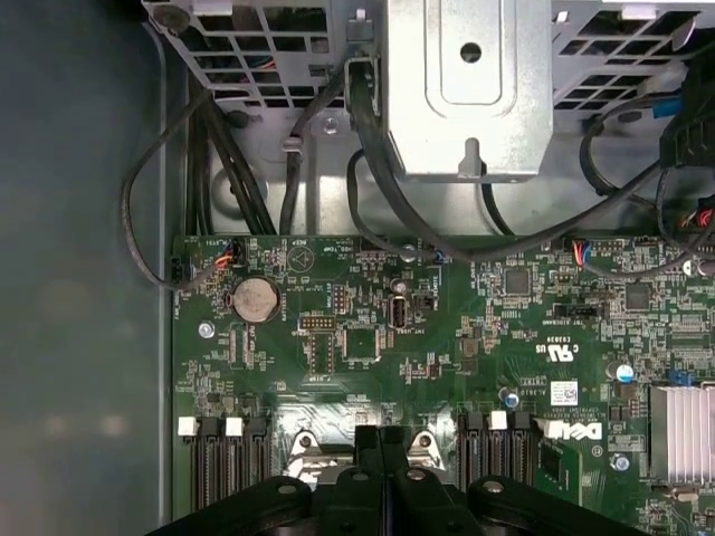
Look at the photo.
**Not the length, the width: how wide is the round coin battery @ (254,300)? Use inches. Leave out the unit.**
0.9

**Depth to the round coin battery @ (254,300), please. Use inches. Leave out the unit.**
7.9

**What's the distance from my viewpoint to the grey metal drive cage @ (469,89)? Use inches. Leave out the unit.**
5.0

